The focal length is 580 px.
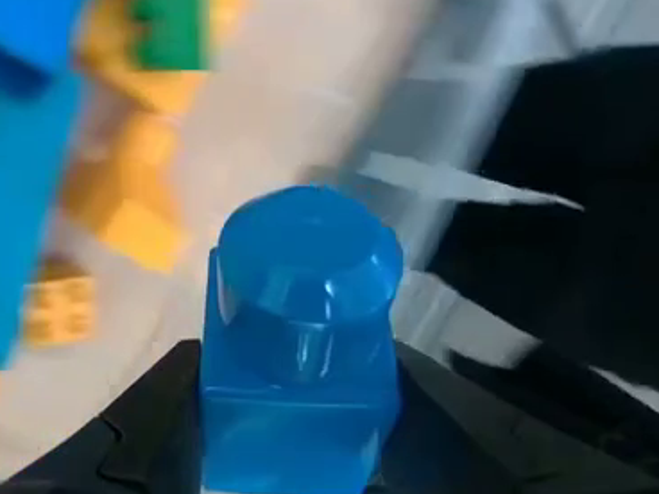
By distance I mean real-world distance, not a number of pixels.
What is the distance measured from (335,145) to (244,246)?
29.2 cm

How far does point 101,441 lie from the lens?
0.06 metres

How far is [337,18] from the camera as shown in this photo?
33.8 cm

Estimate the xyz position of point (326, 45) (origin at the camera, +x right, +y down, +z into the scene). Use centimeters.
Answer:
(-0.3, -11.4, 33.8)

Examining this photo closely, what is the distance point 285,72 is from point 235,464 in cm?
26.6

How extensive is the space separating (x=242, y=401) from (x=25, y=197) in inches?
6.36

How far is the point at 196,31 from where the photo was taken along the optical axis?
209 mm

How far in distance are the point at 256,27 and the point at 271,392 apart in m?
0.26

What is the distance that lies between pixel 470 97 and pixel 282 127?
0.441 feet

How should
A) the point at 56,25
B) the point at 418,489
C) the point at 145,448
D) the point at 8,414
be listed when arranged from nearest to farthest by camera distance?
the point at 145,448
the point at 418,489
the point at 56,25
the point at 8,414

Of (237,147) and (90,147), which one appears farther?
(237,147)

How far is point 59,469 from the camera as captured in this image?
56 mm

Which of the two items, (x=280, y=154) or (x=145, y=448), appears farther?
(x=280, y=154)

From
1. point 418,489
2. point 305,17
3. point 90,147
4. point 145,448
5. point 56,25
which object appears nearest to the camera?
point 145,448

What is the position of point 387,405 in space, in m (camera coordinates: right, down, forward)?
(0.008, 0.024, 0.089)

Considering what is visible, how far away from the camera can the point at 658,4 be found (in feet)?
7.31

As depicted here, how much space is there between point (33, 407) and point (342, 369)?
25.3 centimetres

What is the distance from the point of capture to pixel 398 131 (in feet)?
1.31

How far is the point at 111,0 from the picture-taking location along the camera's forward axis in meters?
0.21

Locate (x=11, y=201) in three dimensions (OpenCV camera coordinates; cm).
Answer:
(-11.8, -1.7, 20.1)

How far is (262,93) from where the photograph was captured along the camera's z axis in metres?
0.32

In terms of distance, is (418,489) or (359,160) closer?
(418,489)

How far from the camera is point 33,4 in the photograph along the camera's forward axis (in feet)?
0.58
